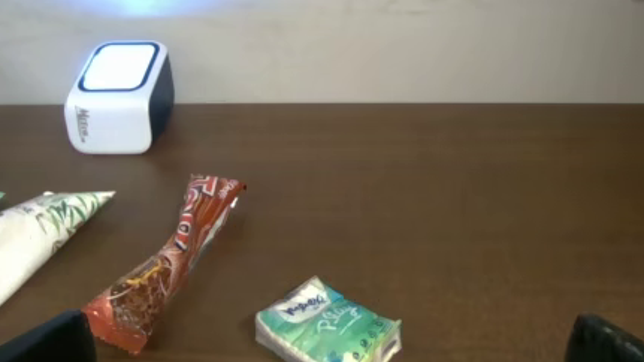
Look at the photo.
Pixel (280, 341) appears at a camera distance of 0.28 meters.
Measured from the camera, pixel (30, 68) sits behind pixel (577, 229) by 0.22 meters.
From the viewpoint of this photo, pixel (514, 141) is 0.54 meters away.
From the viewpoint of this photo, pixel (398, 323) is 0.28 meters away.
